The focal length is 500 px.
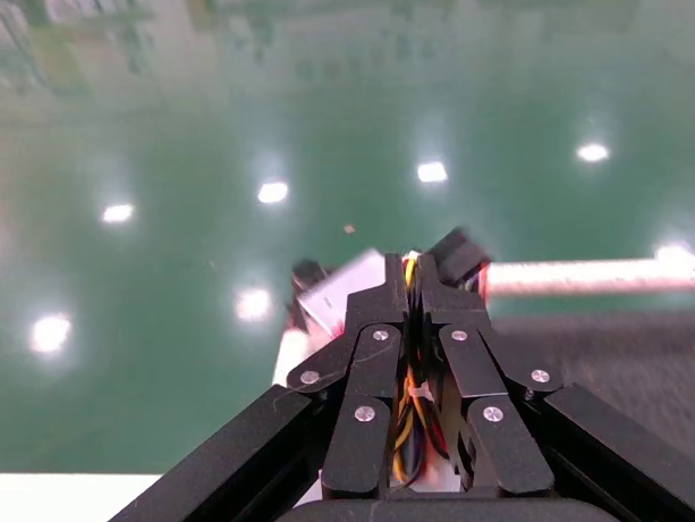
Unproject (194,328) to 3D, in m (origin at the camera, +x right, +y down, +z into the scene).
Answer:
(-0.481, 0.214, 1.589)

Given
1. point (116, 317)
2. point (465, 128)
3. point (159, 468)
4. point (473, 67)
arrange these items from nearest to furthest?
point (159, 468) < point (116, 317) < point (465, 128) < point (473, 67)

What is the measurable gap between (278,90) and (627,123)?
194.9 centimetres

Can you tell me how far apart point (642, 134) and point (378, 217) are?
4.561ft

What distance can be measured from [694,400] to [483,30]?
3788mm

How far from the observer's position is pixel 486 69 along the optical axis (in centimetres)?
300.8

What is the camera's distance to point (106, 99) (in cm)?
311.8

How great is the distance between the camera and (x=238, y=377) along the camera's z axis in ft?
4.68

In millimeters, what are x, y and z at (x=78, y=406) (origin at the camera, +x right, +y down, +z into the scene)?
(-745, 406, 1407)

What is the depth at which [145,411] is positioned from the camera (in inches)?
54.04

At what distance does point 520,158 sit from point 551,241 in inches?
23.25

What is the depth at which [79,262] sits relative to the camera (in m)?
1.90

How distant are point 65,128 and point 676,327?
3137mm

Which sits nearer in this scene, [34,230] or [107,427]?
[107,427]

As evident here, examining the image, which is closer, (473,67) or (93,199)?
(93,199)

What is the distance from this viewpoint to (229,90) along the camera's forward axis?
3.08 m

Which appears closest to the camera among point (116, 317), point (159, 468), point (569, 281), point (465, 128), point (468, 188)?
point (569, 281)

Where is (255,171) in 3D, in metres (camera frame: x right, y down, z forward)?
(-0.415, -0.406, 2.291)

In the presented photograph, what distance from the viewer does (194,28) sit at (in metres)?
4.13

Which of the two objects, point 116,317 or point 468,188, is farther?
point 468,188

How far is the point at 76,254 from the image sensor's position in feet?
6.36

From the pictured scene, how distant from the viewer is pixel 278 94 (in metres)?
2.96

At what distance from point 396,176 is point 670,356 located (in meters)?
1.81
